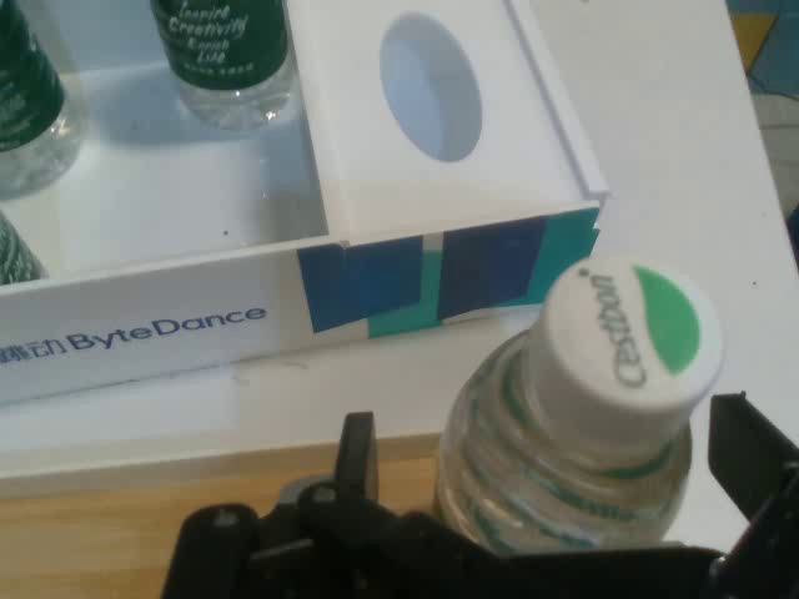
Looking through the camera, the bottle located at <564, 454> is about 14 centimetres away.
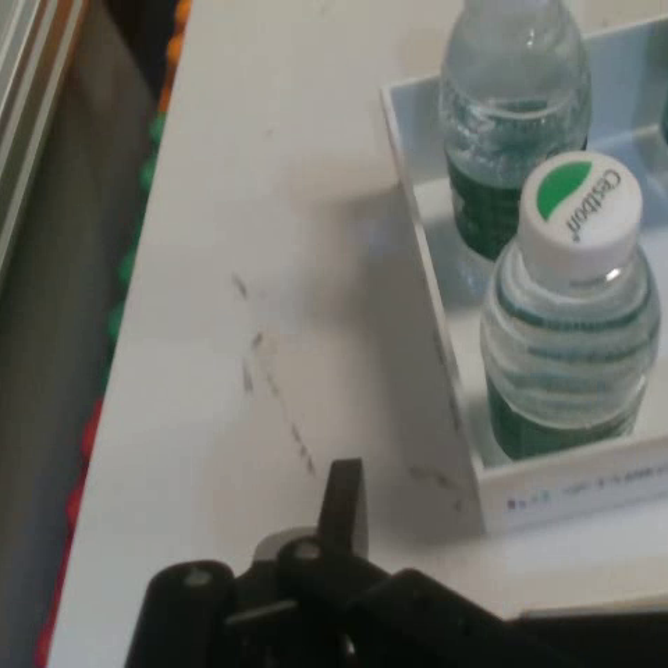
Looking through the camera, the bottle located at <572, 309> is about 25 centimetres away.
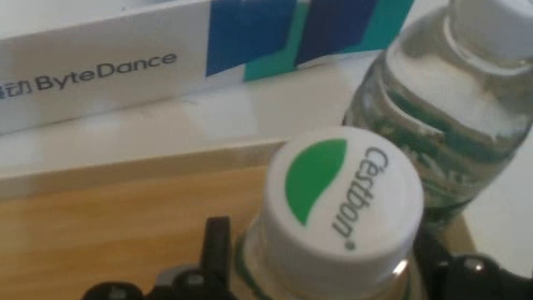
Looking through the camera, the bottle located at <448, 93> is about 20 centimetres away.
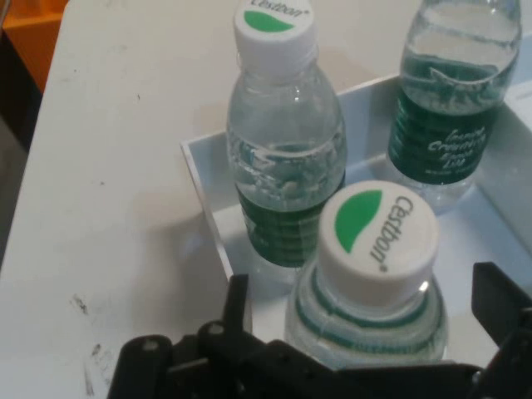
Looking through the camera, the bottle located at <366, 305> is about 14 centimetres away.
